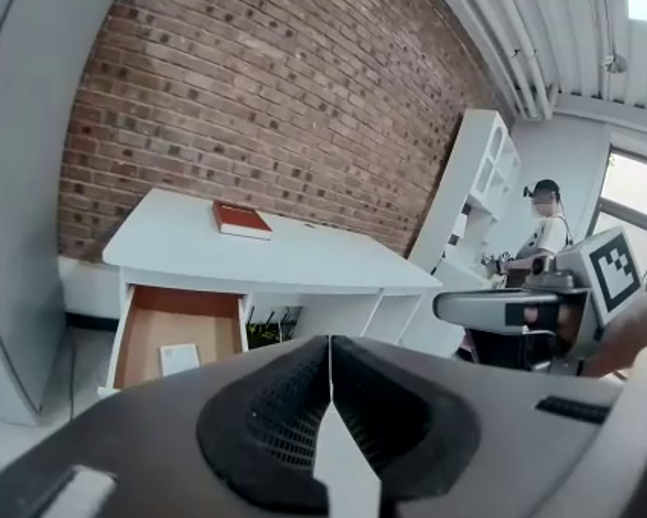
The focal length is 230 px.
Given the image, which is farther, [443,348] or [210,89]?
[443,348]

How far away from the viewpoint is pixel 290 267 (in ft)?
2.128

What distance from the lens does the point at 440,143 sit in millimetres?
1511

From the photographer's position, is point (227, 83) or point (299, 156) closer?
point (227, 83)

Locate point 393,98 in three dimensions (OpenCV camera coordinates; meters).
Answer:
(0.425, -0.949, 1.133)

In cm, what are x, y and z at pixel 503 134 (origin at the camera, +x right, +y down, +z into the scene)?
(143.7, -93.4, 137.0)

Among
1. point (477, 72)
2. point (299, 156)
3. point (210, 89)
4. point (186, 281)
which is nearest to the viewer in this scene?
point (186, 281)

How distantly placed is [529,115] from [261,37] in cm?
295.5

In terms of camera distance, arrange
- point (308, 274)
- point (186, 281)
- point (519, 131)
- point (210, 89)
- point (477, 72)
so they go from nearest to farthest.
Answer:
1. point (186, 281)
2. point (308, 274)
3. point (210, 89)
4. point (477, 72)
5. point (519, 131)

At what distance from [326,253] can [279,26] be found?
3.340 feet

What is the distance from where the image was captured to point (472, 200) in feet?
5.133

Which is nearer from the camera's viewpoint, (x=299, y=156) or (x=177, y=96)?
(x=177, y=96)

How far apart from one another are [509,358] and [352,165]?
1212 mm

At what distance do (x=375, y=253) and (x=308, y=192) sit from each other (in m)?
0.472

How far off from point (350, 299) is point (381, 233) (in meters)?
0.728

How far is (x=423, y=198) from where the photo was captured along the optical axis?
1680mm

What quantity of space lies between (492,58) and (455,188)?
1362mm

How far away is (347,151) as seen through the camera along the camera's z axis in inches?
45.92

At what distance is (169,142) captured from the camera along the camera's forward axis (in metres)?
0.747

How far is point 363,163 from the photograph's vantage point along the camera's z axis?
4.112 feet

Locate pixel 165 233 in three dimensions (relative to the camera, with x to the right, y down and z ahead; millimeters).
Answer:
(-413, -55, 530)

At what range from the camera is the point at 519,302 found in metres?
0.153

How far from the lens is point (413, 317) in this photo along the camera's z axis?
1.709 m
